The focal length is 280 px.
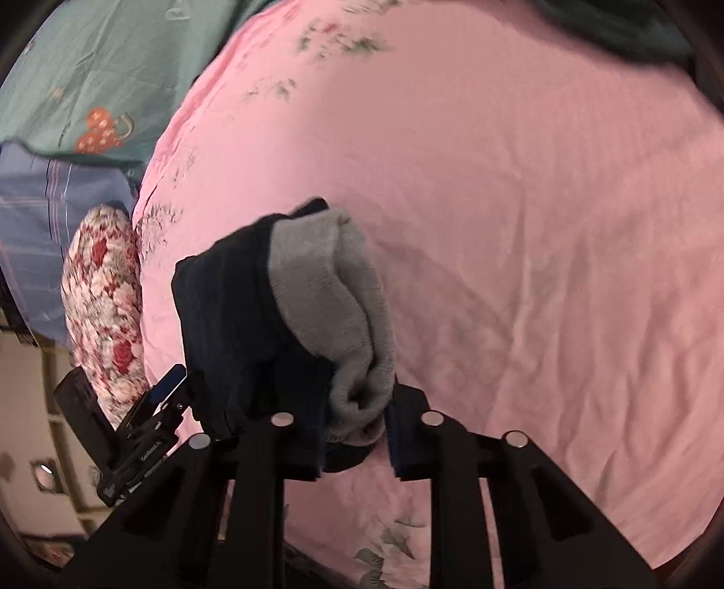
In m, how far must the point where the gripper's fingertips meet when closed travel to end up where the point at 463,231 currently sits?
0.093

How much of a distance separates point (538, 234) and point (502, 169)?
0.141ft

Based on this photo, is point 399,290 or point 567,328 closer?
point 567,328

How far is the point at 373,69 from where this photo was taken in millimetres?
188

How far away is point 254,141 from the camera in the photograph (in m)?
0.274

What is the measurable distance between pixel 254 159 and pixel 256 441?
11.49 inches

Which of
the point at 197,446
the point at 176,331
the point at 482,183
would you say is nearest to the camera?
the point at 197,446

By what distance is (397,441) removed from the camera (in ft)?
0.244

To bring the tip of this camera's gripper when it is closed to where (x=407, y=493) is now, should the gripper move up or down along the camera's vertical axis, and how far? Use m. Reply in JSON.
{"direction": "down", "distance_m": 0.085}

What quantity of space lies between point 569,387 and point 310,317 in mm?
125

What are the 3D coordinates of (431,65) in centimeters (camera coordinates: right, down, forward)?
(5.8, -18.1, 15.8)

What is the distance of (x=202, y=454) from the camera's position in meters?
0.061

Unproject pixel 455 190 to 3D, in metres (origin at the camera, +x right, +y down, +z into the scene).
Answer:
(0.057, -0.061, 0.147)

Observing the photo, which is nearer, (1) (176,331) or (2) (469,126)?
(2) (469,126)

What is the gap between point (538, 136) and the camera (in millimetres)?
117

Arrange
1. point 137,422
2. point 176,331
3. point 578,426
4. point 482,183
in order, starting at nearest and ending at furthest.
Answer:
point 578,426 < point 482,183 < point 137,422 < point 176,331

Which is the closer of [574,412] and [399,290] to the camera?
[574,412]

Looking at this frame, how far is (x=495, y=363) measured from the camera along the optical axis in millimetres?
125

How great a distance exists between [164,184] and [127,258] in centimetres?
24.2

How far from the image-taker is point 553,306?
111 millimetres

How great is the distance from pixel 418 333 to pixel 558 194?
0.112 meters

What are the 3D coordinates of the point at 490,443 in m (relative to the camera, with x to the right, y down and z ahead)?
(0.042, 0.046, 0.071)

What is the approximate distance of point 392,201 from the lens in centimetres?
17.1

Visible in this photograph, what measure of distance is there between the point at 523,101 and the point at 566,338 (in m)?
0.144

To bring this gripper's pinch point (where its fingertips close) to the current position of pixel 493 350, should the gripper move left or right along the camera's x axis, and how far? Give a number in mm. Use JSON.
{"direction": "right", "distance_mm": 67}

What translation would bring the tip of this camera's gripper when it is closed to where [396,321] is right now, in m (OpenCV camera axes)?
(0.021, -0.022, 0.033)

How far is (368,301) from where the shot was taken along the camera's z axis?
0.354 ft
